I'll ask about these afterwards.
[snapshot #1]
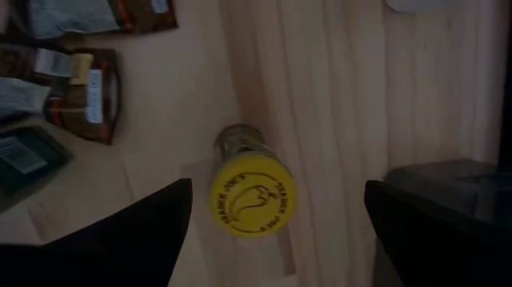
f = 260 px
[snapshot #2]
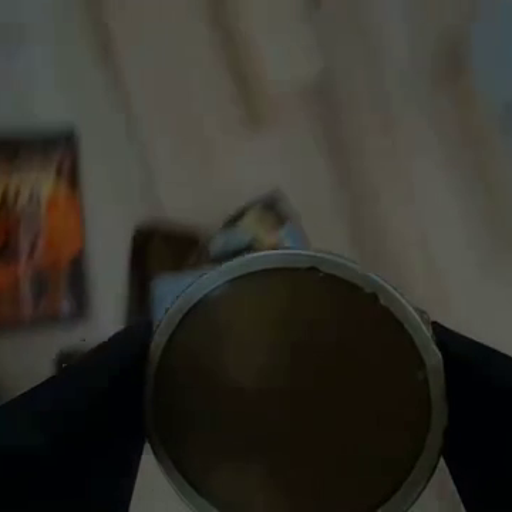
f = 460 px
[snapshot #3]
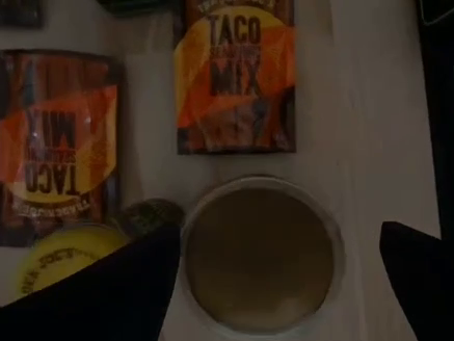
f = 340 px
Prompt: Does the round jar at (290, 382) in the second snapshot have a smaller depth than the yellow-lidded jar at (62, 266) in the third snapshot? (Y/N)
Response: Y

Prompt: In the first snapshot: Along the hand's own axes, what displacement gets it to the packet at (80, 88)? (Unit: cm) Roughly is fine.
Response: Left: 14 cm, up: 3 cm and forward: 10 cm

